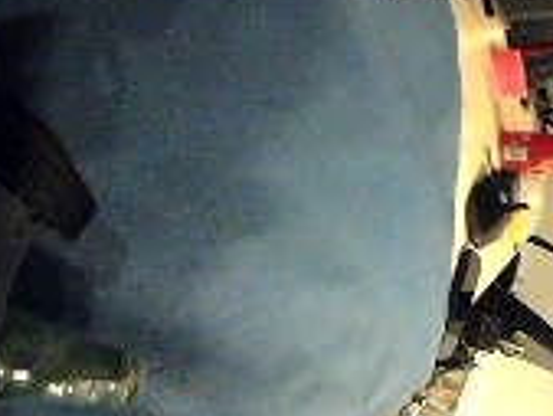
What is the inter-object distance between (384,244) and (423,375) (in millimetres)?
190

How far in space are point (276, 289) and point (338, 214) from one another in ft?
0.184

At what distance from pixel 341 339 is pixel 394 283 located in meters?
0.060

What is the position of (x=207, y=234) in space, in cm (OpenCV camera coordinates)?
(-3.1, 1.1, 11.0)

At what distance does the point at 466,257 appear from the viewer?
27.9 centimetres

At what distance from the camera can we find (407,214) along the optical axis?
0.176 metres

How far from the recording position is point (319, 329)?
14.1 cm

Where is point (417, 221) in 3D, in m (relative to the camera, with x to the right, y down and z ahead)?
(0.111, 0.009, 0.182)

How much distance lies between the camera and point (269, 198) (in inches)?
4.88

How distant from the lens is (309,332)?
0.138 metres

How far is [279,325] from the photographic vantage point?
0.128 meters

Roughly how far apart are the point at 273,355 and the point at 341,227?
0.275 feet

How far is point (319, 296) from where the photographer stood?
140 millimetres

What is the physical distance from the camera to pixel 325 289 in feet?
0.466

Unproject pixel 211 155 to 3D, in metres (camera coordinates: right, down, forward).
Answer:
(-0.029, -0.023, 0.110)

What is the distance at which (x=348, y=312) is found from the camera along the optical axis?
152 millimetres

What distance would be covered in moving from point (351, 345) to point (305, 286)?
0.066 m

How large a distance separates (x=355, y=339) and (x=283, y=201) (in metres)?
0.111
